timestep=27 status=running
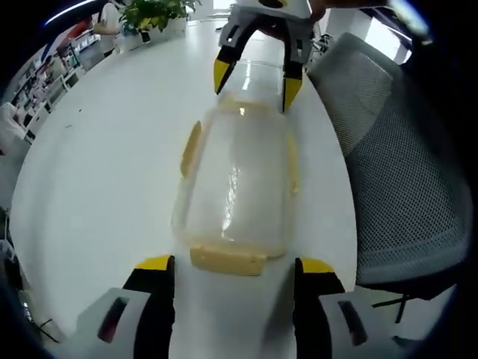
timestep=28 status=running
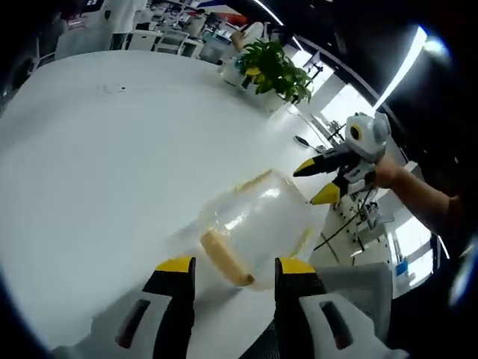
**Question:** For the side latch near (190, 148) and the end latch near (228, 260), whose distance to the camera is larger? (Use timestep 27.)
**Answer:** The side latch

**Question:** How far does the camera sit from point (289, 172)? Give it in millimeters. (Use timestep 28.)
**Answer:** 452mm

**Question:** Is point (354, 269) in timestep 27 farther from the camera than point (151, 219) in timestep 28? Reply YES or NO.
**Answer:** NO

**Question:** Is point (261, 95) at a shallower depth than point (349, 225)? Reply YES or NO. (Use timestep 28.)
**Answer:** YES

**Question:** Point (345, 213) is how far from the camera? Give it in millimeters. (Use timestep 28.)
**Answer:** 2742mm

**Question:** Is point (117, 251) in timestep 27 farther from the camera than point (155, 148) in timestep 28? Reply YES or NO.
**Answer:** NO

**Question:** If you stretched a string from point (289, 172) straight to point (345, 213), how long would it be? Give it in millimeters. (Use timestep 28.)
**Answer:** 3200mm

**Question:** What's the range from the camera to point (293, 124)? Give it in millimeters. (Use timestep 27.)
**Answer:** 200mm

